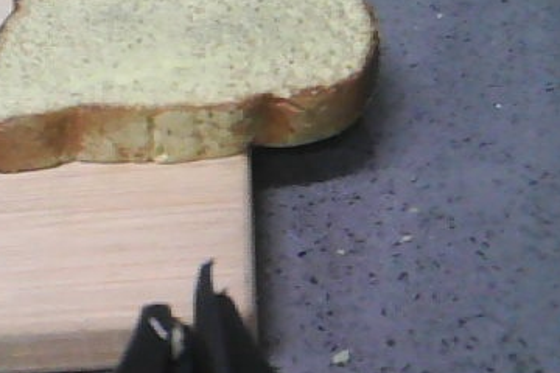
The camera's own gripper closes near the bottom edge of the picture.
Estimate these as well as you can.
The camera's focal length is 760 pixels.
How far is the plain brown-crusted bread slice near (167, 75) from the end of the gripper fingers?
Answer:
~147 millimeters.
